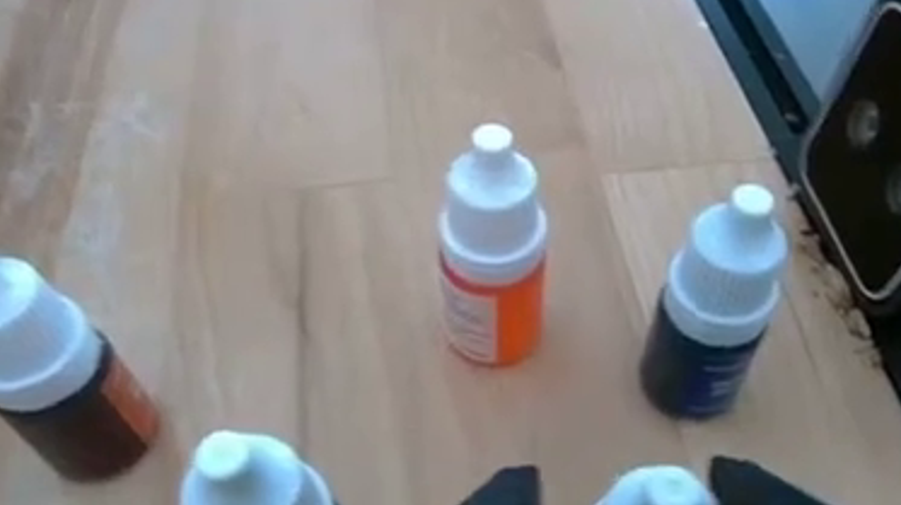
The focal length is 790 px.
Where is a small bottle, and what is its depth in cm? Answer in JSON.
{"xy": [35, 358], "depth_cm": 10.9}
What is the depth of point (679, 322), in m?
0.128
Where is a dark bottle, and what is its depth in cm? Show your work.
Location: (721, 295)
Edges: (666, 284), (770, 319)
Span in the image = √((770 - 666)² + (319 - 284)²) = 110 px
Physical span ≈ 1.7 cm
Depth = focal length · physical span / span in the image = 790 · 1.7 / 110 = 12.2 cm
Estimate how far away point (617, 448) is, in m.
0.146
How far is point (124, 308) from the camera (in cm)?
15.8
